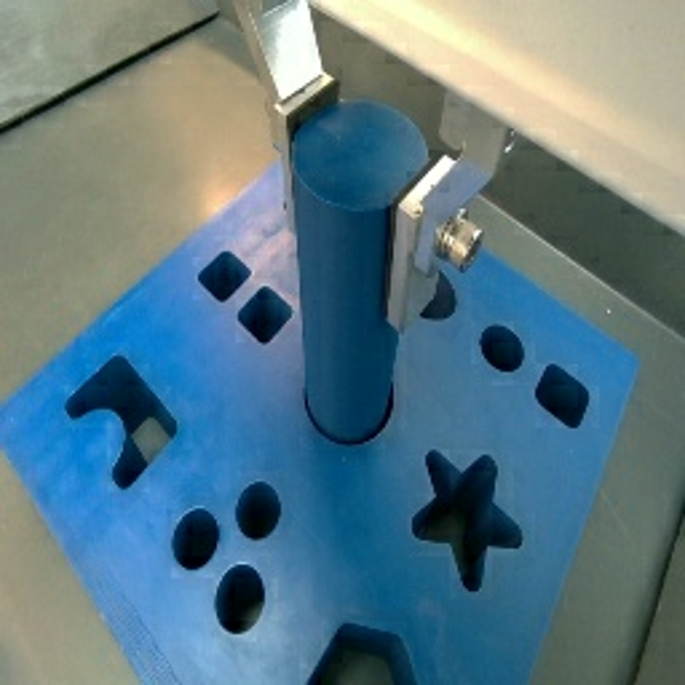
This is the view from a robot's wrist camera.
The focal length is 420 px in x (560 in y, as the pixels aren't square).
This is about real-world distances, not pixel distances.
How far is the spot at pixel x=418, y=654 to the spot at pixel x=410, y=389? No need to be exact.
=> 3 inches
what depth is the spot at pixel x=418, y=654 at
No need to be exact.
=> 6 inches
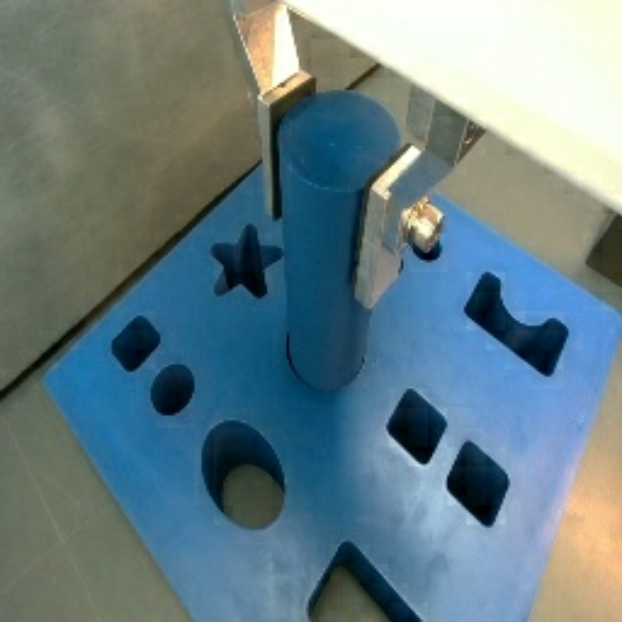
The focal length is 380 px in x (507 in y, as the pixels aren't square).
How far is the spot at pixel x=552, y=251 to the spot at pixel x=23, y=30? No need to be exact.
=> 16 inches
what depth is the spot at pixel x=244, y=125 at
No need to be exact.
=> 13 inches
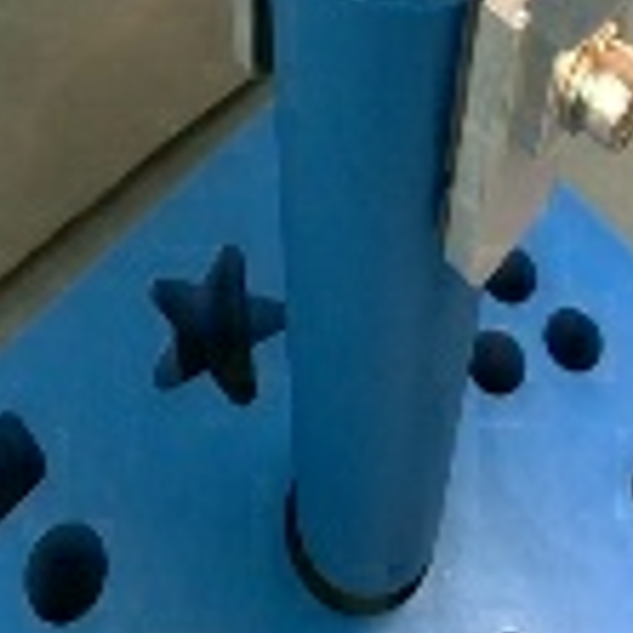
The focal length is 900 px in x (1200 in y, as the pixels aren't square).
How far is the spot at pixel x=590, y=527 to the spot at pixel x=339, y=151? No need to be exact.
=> 6 inches
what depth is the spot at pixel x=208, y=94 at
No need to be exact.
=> 15 inches
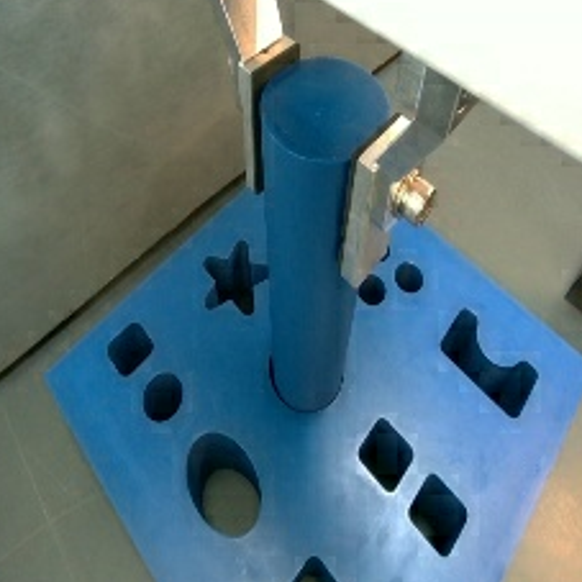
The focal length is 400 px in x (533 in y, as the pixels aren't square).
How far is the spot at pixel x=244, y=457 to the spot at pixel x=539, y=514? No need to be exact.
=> 7 inches
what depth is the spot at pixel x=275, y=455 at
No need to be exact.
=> 8 inches
